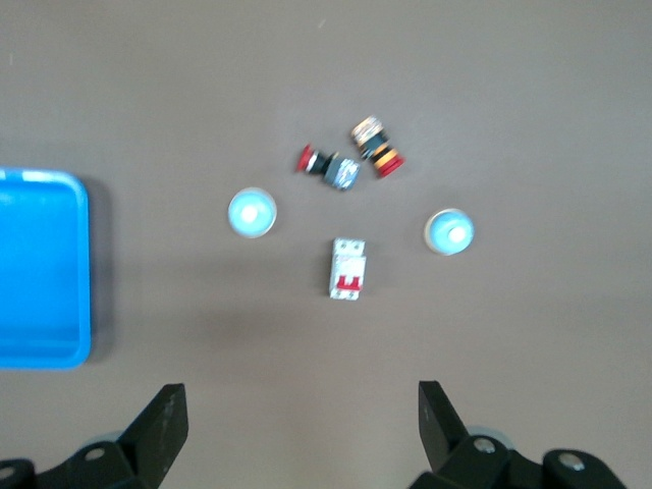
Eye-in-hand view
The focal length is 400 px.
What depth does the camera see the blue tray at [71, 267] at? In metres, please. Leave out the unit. 0.539
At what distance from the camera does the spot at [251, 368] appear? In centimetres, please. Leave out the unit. 57.5
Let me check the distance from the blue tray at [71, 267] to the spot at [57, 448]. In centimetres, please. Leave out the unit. 27.4
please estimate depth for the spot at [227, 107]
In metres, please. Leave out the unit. 0.530
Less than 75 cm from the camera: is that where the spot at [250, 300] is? yes
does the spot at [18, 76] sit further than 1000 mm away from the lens no
